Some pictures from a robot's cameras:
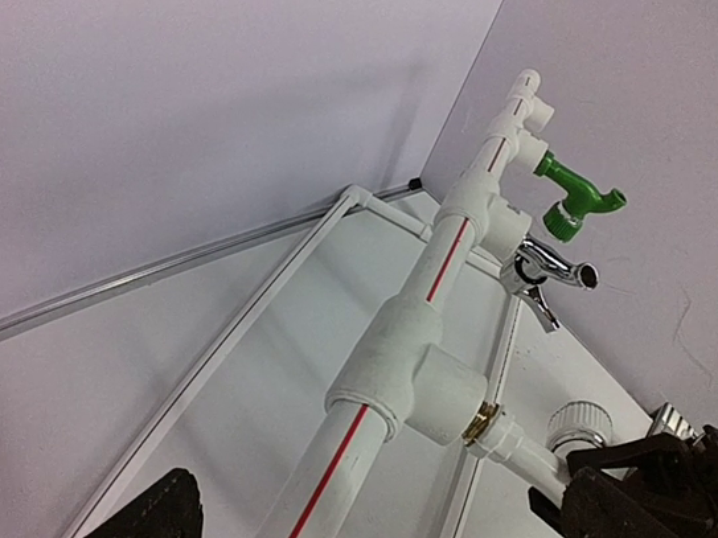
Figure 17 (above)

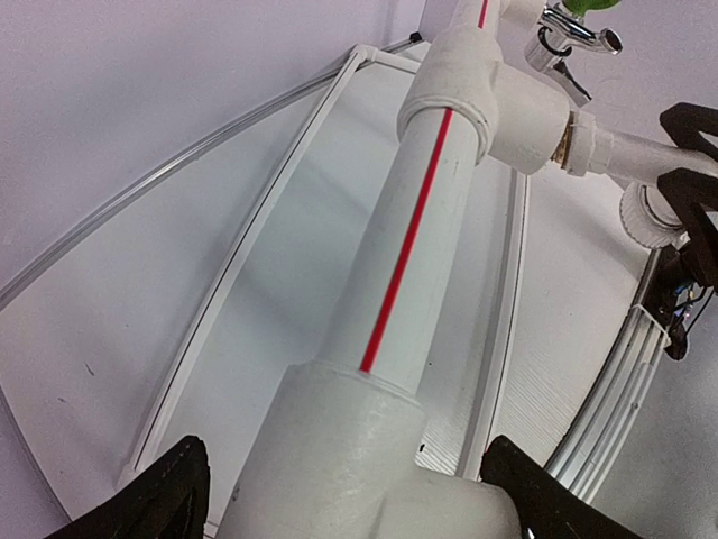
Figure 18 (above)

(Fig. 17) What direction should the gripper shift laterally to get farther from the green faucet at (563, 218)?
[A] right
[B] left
[B]
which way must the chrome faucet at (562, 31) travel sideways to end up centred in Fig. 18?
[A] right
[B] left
[B]
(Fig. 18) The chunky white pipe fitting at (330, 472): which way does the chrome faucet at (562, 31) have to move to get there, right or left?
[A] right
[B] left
[B]
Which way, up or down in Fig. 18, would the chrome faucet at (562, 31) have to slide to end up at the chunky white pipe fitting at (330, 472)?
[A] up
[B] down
[B]
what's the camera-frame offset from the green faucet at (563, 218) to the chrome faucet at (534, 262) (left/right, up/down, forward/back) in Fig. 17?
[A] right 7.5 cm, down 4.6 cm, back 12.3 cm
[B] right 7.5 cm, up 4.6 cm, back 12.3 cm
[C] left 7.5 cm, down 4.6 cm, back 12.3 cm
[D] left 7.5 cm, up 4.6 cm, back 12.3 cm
[C]
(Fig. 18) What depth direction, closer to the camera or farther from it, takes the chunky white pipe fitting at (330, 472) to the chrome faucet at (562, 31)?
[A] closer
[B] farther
[B]
